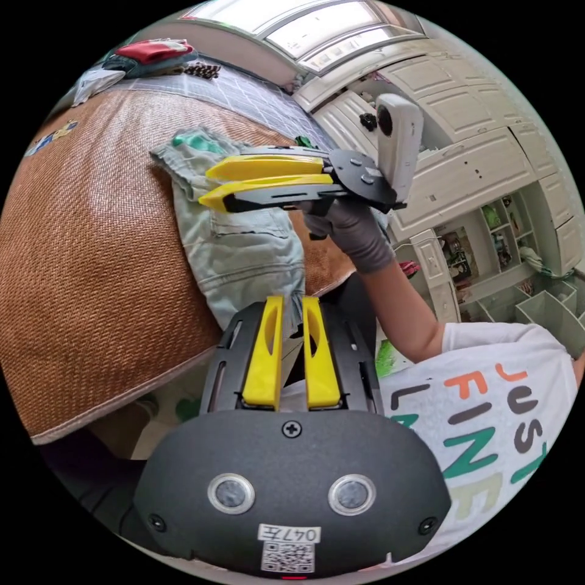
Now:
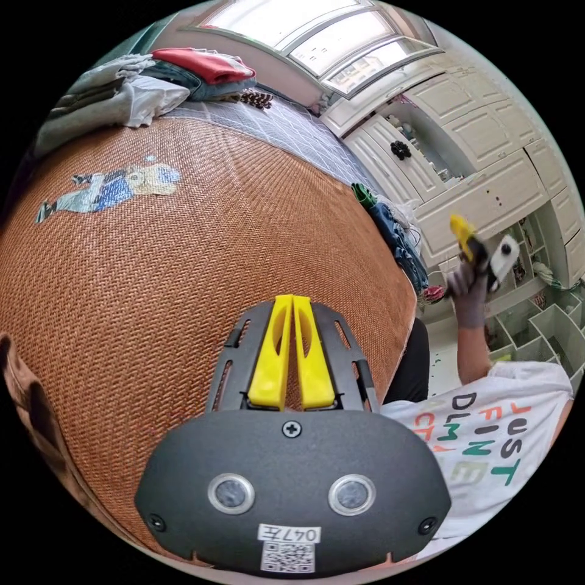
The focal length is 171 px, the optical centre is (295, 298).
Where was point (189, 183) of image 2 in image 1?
out of view
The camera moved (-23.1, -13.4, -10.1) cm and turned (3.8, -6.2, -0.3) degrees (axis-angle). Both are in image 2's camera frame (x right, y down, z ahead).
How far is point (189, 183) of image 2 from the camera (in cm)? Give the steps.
Same point in image 1: out of view, so can't triangulate
Depth by eye ≈ 19.1 cm
